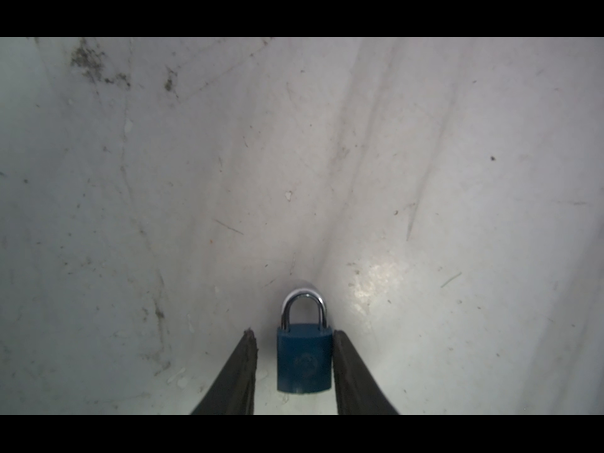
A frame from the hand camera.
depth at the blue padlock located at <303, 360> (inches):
4
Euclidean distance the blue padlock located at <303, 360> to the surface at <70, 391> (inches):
5
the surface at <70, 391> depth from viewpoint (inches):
4
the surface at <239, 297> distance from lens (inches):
4
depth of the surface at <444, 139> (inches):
4
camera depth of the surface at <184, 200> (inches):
4
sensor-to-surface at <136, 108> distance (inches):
4
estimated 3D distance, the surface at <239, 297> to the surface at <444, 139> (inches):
5
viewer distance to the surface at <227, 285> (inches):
4
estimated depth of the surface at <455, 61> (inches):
4
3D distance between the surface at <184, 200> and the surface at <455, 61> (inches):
5
